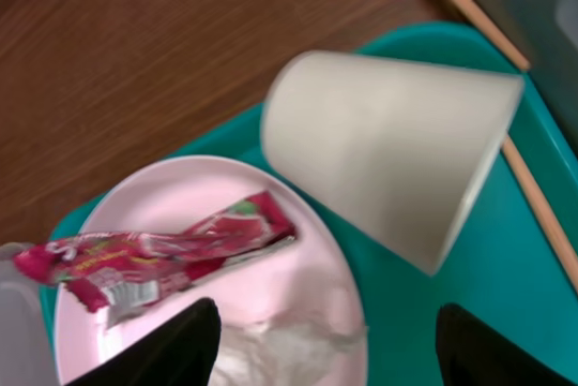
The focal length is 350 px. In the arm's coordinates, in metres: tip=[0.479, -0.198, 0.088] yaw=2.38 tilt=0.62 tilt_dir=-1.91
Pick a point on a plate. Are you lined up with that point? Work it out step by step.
Plate: at (186, 187)
Spot straight below the gripper: (374, 278)
Error right in the image ~ -0.103 m
Error up in the image ~ 0.047 m
Image right, in the arm's axes = (cos(yaw), sin(yaw)) = (cos(2.38), sin(2.38)) = (-0.724, 0.690)
Image up, in the arm's axes = (-sin(yaw), cos(yaw)) = (-0.690, -0.724)
Move = error right * image right + error up * image up = -0.103 * (-0.724, 0.690) + 0.047 * (-0.690, -0.724) = (0.042, -0.105) m
New position = tip + move = (0.479, -0.198) + (0.042, -0.105) = (0.521, -0.303) m
Length of the move = sqrt(0.042**2 + (-0.105)**2) = 0.113 m
Lined up (within 0.02 m)? 0.113 >= 0.02, so no
